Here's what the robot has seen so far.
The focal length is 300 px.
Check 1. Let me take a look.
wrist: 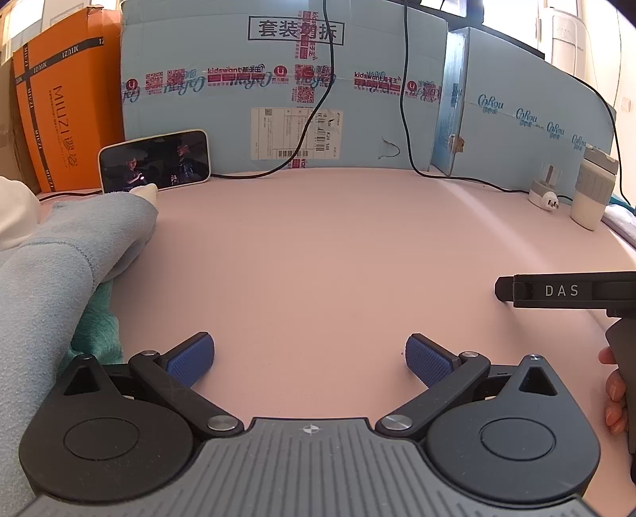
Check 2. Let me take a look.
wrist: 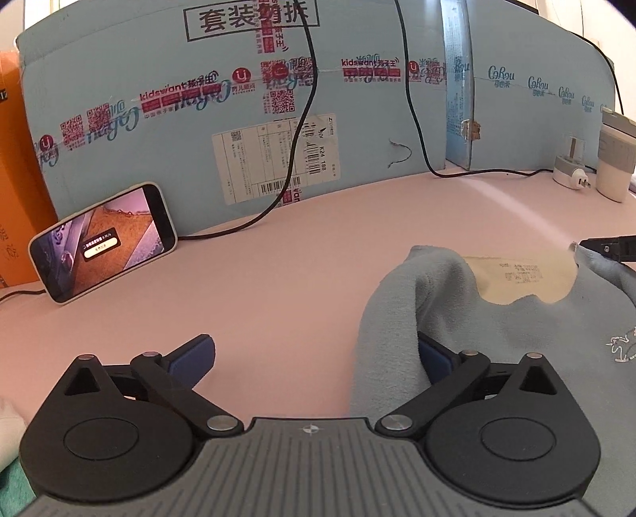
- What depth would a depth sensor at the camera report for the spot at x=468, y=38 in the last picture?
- The camera is 0.257 m from the spot at x=468, y=38 in the last picture.
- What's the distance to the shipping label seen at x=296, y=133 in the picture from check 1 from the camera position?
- The depth is 0.385 m.
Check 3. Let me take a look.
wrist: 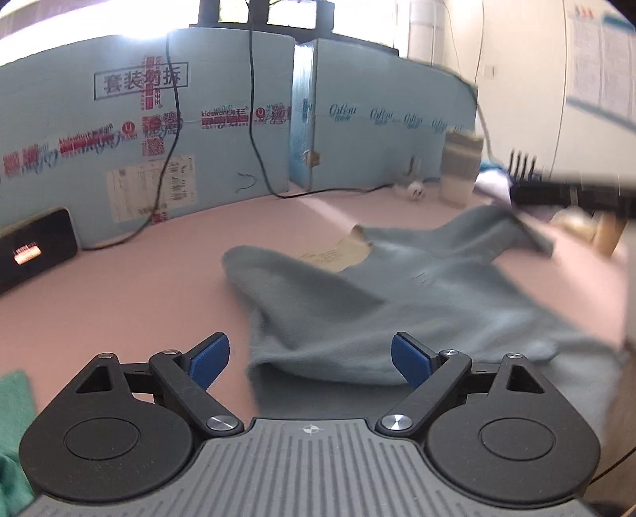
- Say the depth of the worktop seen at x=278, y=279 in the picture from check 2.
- The camera is 0.216 m from the worktop seen at x=278, y=279 in the picture from check 2.
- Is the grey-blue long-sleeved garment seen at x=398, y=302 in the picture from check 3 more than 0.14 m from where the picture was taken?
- yes
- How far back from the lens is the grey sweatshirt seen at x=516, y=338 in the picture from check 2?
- 0.137 m or so.
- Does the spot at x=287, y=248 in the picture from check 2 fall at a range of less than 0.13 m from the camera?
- no
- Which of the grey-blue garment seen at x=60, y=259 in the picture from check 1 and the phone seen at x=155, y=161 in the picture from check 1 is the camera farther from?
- the phone
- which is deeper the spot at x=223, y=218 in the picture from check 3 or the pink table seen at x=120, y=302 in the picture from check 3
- The spot at x=223, y=218 in the picture from check 3 lies farther out.
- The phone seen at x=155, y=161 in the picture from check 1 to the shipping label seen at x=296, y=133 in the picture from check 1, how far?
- About 0.195 m.
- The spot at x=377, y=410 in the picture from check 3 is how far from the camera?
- Estimated at 0.161 m.
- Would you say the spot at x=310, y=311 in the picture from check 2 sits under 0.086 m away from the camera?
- no
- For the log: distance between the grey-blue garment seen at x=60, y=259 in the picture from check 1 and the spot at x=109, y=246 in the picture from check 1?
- 0.033 m
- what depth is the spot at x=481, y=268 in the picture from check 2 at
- About 0.198 m.
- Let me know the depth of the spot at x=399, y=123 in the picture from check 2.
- The depth is 0.311 m.
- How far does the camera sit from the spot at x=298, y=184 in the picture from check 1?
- 0.364 m.
